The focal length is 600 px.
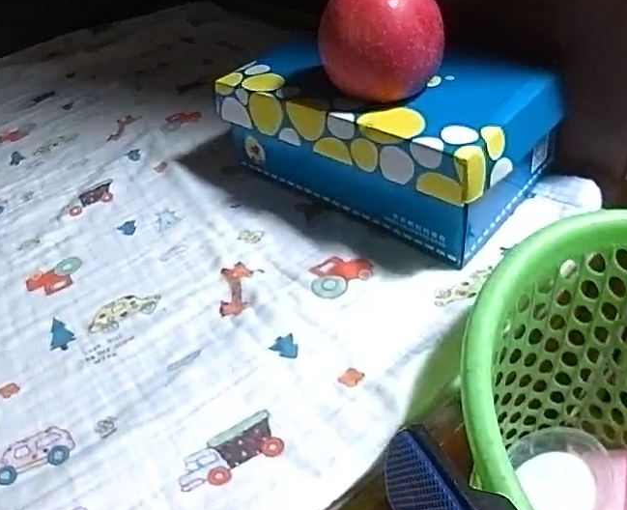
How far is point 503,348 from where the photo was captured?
0.31 m

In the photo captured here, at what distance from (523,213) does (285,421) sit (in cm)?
23.8

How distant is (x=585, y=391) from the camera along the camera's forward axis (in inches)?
16.23

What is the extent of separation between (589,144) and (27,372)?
435 mm

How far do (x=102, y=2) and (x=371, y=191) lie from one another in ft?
2.15

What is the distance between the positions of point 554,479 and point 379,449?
203 millimetres

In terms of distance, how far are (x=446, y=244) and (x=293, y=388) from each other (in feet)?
0.45

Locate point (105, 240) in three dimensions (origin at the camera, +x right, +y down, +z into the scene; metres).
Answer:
(-0.158, -0.012, 0.437)

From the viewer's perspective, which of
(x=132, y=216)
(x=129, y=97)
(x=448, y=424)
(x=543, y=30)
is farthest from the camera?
(x=129, y=97)

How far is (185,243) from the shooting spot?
1.406 feet

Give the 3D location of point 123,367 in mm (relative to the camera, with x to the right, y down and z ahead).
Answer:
(-112, 68, 338)

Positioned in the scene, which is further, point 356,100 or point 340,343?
point 356,100

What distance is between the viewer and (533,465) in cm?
41.1

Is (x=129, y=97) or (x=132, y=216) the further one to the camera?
(x=129, y=97)

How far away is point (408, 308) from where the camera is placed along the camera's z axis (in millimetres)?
359

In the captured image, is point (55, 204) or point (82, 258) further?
point (55, 204)

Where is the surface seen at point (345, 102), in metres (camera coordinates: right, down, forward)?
(0.024, -0.101, 0.392)

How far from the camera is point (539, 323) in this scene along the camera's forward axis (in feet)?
1.14

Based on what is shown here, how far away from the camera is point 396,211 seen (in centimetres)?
39.5

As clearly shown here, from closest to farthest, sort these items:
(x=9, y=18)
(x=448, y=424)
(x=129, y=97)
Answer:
(x=448, y=424) < (x=129, y=97) < (x=9, y=18)

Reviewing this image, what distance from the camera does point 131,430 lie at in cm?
29.8

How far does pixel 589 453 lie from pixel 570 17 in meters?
0.31

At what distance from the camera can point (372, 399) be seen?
1.004 ft
